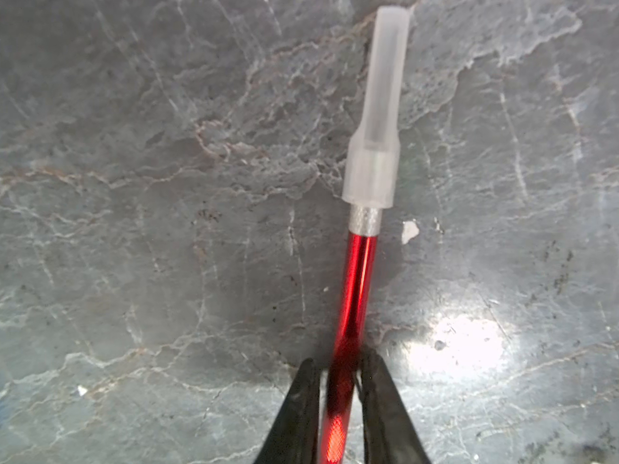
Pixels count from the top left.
What's the spatial distance between the desk @ (84, 176) and pixel (512, 334)? Tell me briefly.
A straight line from the desk @ (84, 176) to pixel (512, 334) would be 0.126 m long.
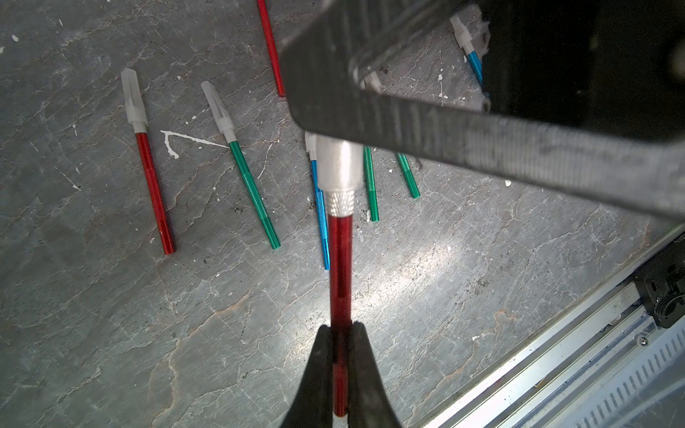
What's the spatial distance between the table @ (445, 296) and pixel (288, 393)? Tell me briefly.
A straight line from the table @ (445, 296) to pixel (288, 393) would be 0.171 m long.
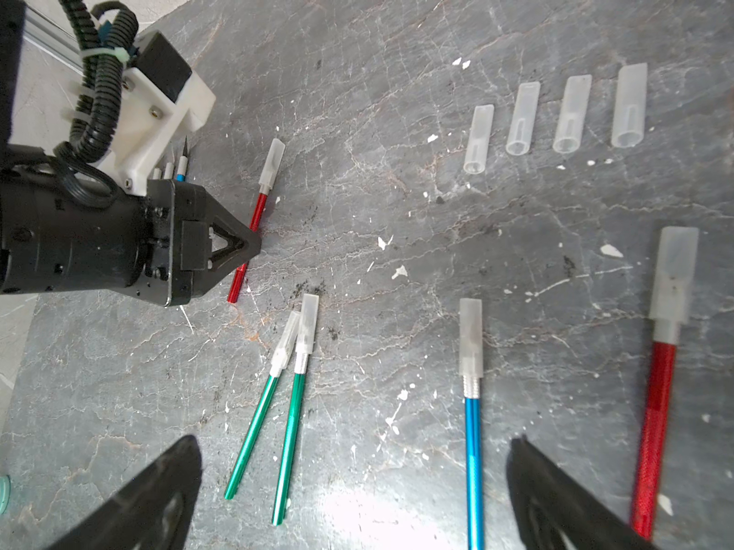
What's the spatial distance between pixel (172, 434) and the blue knife @ (474, 428)? Tell me briefly.
A straight line from pixel (172, 434) to the blue knife @ (474, 428) would be 0.264 m long.
